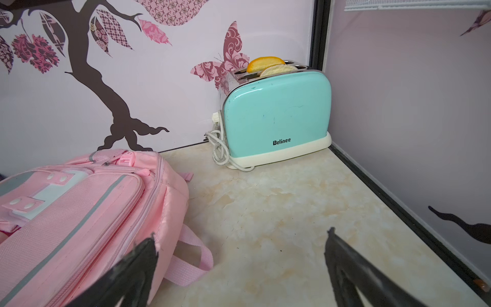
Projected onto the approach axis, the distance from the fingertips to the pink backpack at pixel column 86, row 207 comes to 14.5 cm.
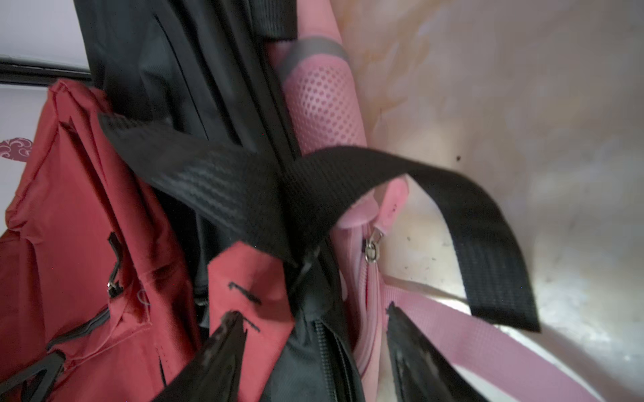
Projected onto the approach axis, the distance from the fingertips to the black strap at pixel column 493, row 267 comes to 2.1 cm.
